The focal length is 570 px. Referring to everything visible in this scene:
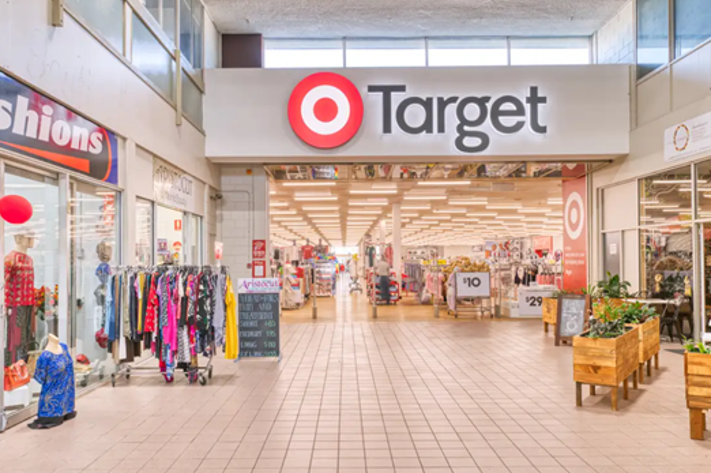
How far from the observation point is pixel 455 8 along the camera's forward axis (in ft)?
37.8

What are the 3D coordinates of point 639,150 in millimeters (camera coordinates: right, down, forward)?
(5267, -1586, 10743)

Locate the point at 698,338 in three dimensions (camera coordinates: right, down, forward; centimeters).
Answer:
(532, 159, 890)

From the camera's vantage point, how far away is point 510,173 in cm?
1218

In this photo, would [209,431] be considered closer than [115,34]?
Yes

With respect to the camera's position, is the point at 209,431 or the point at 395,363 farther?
the point at 395,363

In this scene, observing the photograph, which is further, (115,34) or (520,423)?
(115,34)

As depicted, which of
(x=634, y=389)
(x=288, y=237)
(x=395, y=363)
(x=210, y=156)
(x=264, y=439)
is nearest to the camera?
(x=264, y=439)

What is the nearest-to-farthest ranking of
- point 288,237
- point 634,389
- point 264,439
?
point 264,439, point 634,389, point 288,237

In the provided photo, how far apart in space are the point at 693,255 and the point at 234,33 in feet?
32.6

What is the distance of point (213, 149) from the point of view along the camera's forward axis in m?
11.1

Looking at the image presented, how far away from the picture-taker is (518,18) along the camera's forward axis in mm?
12017

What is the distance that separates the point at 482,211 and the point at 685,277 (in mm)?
14619

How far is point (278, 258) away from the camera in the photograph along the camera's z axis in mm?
21093

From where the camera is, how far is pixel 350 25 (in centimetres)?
1218

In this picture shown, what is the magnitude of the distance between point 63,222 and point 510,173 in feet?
29.4

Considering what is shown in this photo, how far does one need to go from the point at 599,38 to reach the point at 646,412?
32.1ft

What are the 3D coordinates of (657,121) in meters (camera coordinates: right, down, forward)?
(5.28, -2.00, 10.16)

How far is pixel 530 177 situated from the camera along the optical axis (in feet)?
41.6

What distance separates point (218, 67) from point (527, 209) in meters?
14.6

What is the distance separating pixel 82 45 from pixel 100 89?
56cm

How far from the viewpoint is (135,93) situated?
7.58 m

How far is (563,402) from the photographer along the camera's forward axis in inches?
225
